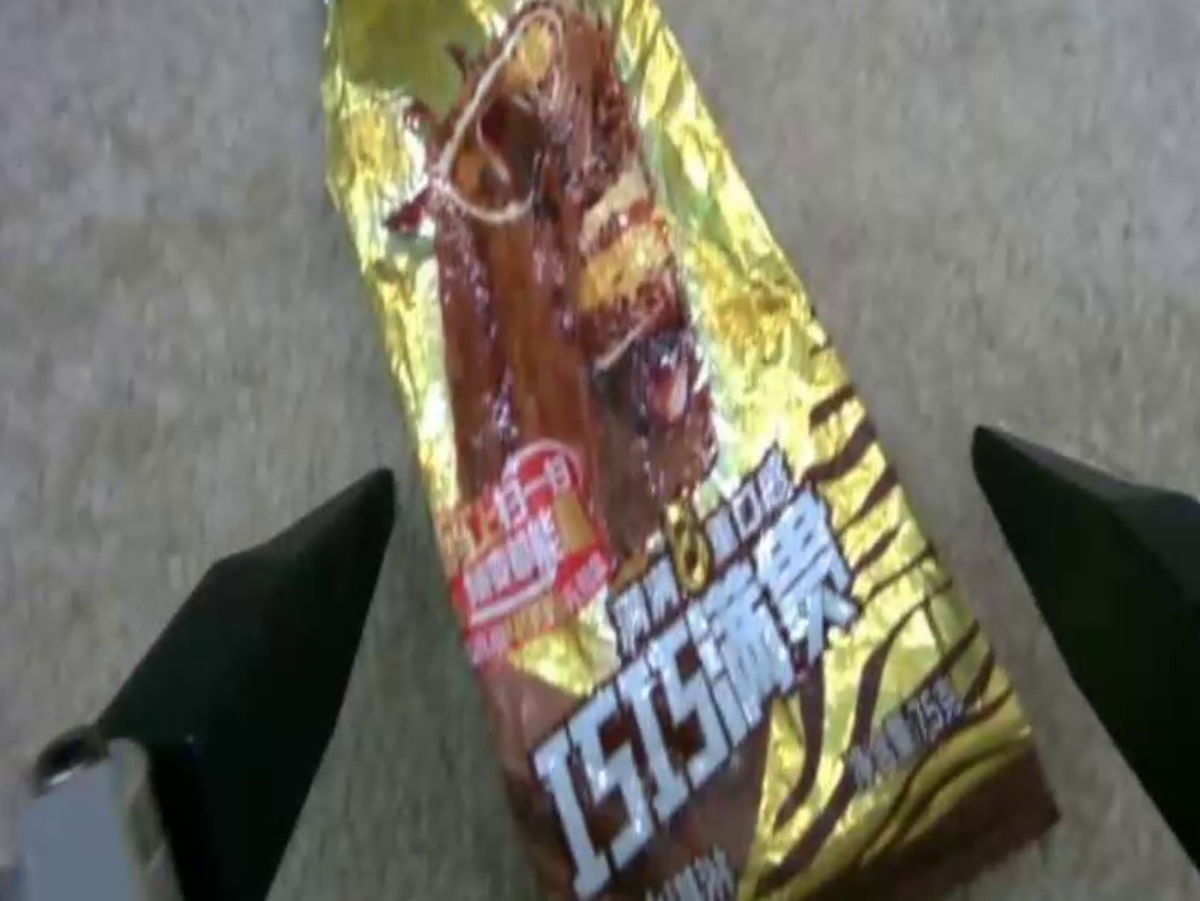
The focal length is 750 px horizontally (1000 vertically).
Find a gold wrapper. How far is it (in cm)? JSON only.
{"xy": [627, 455], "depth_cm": 11.9}
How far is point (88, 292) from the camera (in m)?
0.139
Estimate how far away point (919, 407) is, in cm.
13.5
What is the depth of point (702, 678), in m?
0.107
